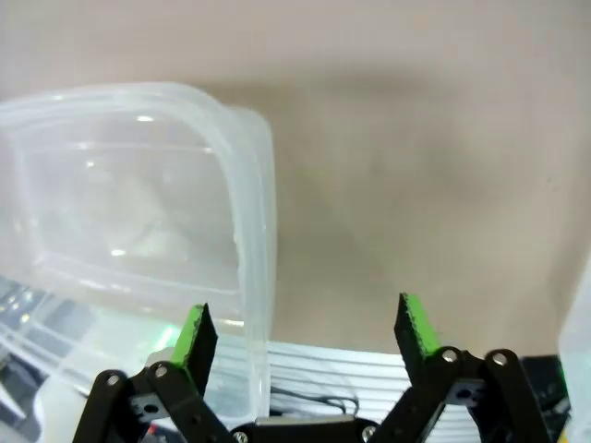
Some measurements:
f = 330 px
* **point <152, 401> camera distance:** 0.088 meters
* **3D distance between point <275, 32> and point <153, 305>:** 0.245 meters
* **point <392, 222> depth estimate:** 0.204 meters
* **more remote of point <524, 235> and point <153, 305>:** point <153, 305>
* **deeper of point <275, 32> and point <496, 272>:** point <496, 272>
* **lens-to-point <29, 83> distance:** 0.213 meters
